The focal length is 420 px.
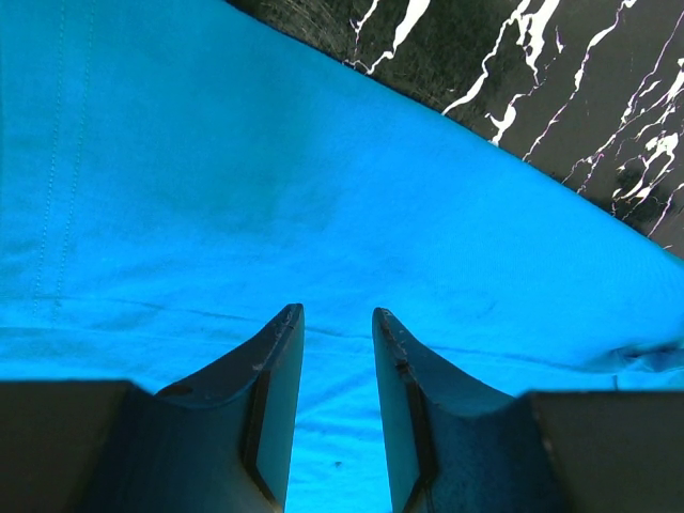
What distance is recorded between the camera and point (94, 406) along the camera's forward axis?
3.2 centimetres

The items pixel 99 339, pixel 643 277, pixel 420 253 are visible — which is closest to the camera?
pixel 99 339

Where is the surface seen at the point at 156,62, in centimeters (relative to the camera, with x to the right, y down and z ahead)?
(-6.1, -6.4, 13.4)

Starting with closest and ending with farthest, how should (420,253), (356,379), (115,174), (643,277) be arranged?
(115,174), (420,253), (356,379), (643,277)

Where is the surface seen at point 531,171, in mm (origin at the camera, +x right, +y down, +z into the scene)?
(96, -45, 211)

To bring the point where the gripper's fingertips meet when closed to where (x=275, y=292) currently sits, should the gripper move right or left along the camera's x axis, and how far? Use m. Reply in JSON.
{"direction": "left", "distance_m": 0.031}

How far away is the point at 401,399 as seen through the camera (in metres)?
0.079

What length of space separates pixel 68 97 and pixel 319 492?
0.305 meters

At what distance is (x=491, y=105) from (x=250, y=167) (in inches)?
4.29

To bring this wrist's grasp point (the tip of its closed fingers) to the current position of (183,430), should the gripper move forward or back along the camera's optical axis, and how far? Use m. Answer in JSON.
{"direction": "back", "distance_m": 0.106}

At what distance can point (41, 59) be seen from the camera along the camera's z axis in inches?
4.87

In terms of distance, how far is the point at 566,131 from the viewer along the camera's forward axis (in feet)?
0.678

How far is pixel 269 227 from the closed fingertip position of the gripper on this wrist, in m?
0.055

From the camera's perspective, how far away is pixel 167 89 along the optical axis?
0.456 feet

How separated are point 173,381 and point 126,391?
0.197 metres

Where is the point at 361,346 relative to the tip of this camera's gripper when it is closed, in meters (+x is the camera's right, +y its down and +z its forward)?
(0.012, 0.031, 0.093)

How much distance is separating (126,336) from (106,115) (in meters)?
0.098

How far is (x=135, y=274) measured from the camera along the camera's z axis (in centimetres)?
17.2

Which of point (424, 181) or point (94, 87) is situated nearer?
point (94, 87)

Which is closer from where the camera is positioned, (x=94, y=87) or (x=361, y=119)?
(x=94, y=87)

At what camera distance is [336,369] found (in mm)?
246

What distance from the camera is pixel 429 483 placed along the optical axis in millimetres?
64

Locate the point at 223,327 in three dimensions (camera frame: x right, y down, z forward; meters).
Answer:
(-0.058, 0.033, 0.202)

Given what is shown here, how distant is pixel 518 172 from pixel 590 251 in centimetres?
9.6

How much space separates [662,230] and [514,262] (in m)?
0.123

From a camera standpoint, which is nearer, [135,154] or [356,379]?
[135,154]

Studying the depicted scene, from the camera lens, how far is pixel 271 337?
107mm
